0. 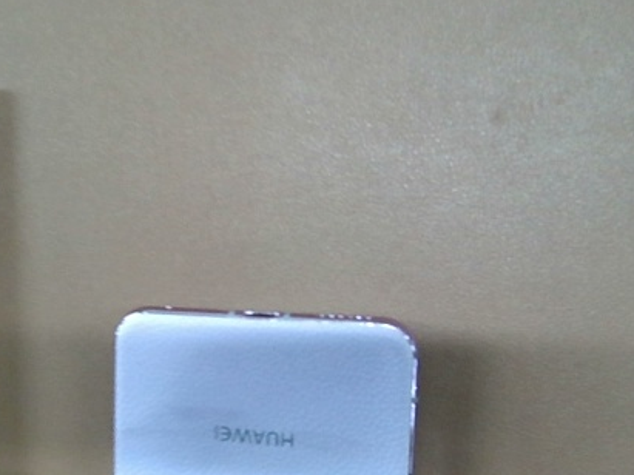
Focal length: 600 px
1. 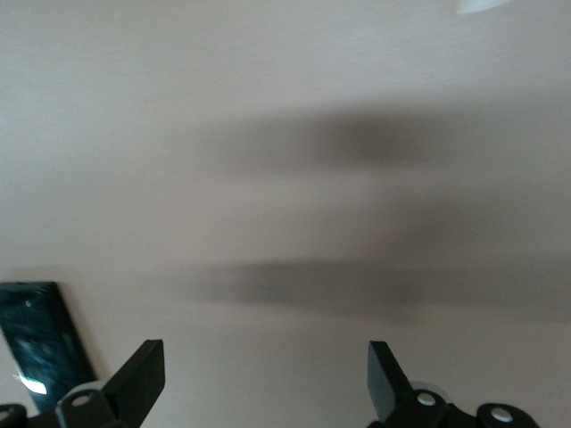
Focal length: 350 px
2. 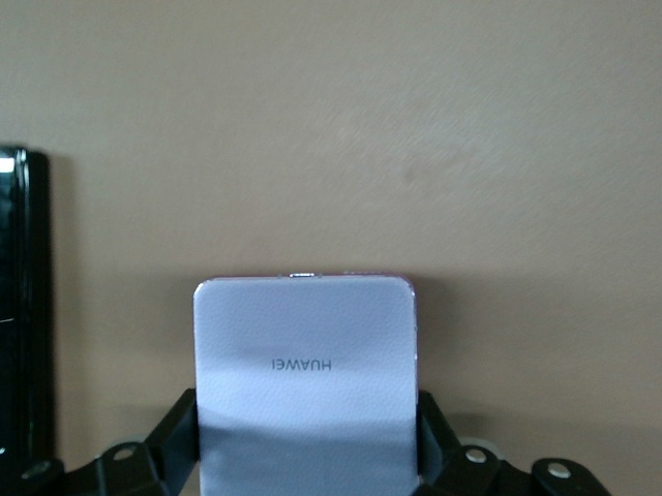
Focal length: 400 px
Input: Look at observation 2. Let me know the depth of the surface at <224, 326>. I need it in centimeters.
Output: The picture puts the surface at <224, 326> at a depth of 12.6cm.
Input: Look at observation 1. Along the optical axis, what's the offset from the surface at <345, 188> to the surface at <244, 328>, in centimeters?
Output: The distance from the camera to the surface at <244, 328> exceeds that to the surface at <345, 188> by 5.1cm.
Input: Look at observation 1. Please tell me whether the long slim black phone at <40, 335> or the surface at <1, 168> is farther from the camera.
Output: Of the long slim black phone at <40, 335> and the surface at <1, 168>, the one with the larger depth is the long slim black phone at <40, 335>.
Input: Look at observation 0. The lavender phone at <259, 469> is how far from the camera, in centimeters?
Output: In camera coordinates, the lavender phone at <259, 469> has a depth of 13.7cm.
